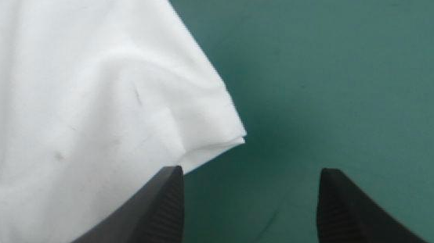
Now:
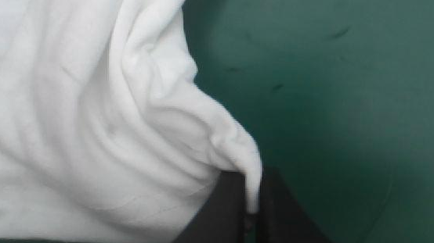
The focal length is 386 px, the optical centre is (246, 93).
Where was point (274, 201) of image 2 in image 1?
on the gripper
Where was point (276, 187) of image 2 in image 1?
on the gripper
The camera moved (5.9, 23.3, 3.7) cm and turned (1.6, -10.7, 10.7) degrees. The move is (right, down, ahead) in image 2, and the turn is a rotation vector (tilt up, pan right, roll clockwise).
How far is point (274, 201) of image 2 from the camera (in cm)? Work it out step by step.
Match in image 1: it moves with the camera, so can't triangulate
Estimated depth ≈ 9.5 cm
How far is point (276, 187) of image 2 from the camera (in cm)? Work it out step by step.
Match in image 1: it moves with the camera, so can't triangulate
Estimated depth ≈ 10.3 cm
